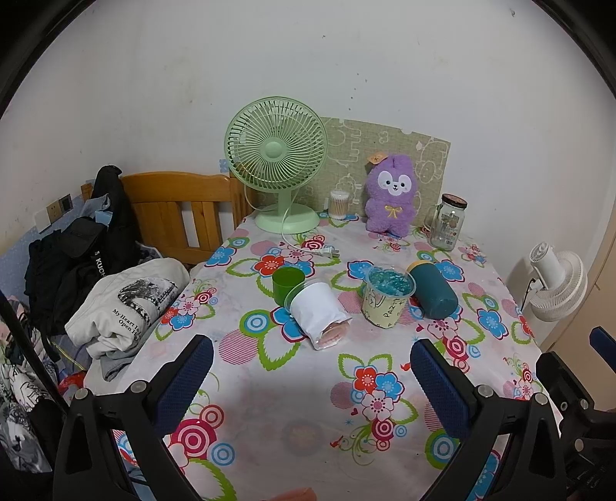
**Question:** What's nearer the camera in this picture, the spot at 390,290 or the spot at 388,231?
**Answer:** the spot at 390,290

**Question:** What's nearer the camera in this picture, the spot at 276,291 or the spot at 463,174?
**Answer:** the spot at 276,291

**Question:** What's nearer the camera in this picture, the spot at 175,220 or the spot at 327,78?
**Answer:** the spot at 327,78

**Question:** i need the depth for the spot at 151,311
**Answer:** about 0.461 m

